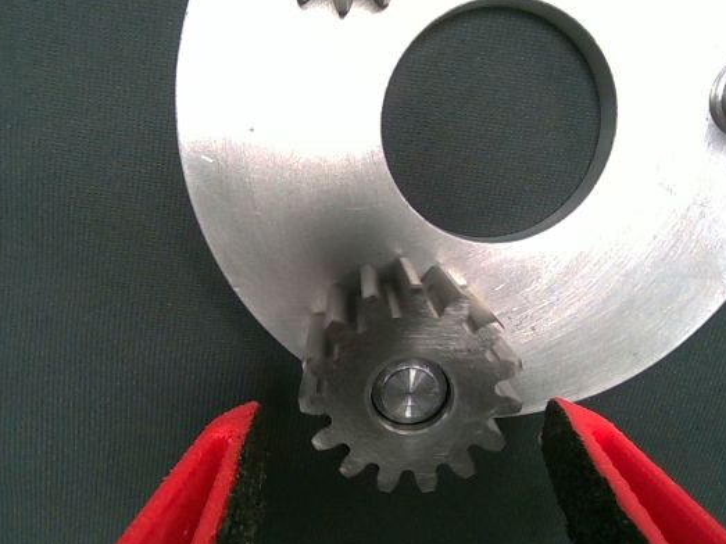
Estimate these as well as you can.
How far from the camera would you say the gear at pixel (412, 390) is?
98 mm
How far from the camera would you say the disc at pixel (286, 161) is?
114 mm
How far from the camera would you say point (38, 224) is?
123 mm
